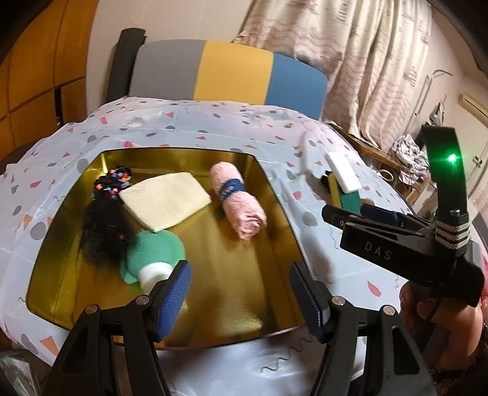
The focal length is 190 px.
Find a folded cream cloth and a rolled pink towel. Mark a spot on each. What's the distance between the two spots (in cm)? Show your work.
Folded cream cloth: at (165, 202), depth ≈ 23.1 cm
Rolled pink towel: at (238, 201), depth ≈ 23.0 cm
Gap across the image ≈ 9.5 cm
Depth gap = 23.1 − 23.0 = 0.1 cm
Straight-line distance = √(gap across the image² + depth gap²) = √(9.5² + 0.1²) = 9.5 cm
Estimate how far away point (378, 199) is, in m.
0.476
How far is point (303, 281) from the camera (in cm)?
9.1
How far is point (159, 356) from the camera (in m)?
0.123
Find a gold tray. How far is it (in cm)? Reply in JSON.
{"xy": [232, 283], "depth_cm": 20.3}
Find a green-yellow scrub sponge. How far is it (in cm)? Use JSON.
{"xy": [348, 199], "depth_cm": 34.6}
